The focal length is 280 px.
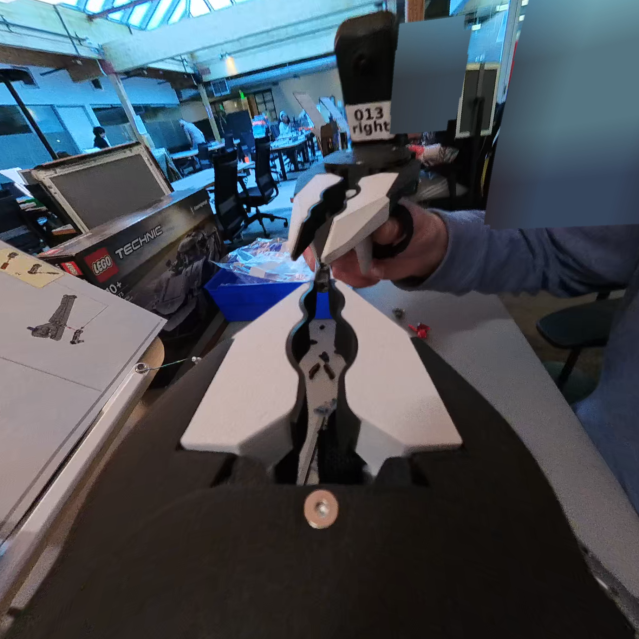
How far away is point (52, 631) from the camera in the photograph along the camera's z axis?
39 mm

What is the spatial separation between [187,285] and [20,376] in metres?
0.376

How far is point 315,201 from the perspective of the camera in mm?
183

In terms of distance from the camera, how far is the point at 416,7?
2806mm

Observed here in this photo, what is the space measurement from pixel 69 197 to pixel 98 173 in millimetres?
87

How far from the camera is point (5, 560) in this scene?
167 mm

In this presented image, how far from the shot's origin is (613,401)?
0.298 metres

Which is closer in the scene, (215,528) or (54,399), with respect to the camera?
(215,528)

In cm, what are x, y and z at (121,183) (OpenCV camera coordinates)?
(-50.7, -35.0, 72.1)

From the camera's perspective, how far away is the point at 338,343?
0.108 meters

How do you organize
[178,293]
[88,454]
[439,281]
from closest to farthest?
[88,454]
[439,281]
[178,293]

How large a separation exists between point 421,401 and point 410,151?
0.217 metres

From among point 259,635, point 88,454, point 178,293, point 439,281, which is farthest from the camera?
point 178,293

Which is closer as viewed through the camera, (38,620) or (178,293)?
(38,620)

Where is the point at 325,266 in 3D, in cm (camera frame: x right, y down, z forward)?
(0.3, -3.0, 15.7)

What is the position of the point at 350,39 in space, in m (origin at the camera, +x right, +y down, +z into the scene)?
(0.021, -0.189, 0.185)

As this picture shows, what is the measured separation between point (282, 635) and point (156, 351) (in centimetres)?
35.3

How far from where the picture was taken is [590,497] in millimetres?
287

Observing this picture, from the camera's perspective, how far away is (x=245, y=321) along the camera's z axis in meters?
0.652

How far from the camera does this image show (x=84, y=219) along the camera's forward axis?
0.684 meters

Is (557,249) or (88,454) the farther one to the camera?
(557,249)

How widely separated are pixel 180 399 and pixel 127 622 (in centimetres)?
4.2

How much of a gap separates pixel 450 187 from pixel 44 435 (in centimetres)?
212.6
